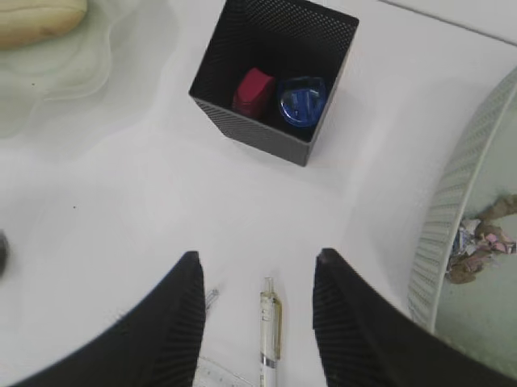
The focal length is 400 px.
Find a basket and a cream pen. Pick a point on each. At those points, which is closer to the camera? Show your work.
Basket: at (453, 214), depth ≈ 22.1 cm
Cream pen: at (270, 329), depth ≈ 29.9 cm
Compare the depths: 22.1 < 29.9
Closer to the camera: basket
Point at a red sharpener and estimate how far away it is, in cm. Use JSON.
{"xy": [253, 92], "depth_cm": 27.8}
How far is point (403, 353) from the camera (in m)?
0.068
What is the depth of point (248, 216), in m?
0.314
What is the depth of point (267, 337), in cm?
29.9
